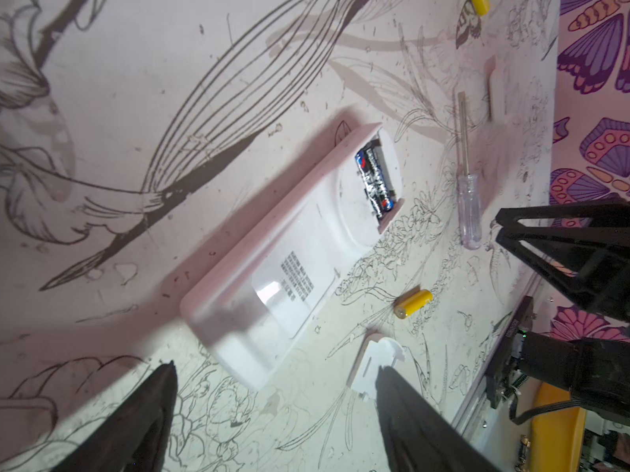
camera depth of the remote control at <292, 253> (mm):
123
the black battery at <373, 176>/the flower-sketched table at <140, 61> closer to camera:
flower-sketched table
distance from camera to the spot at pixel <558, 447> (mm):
652
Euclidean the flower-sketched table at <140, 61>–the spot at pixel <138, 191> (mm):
43
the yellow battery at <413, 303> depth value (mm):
229
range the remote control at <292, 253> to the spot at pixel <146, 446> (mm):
81
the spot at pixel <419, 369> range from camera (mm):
273
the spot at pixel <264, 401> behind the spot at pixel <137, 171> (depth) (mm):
54
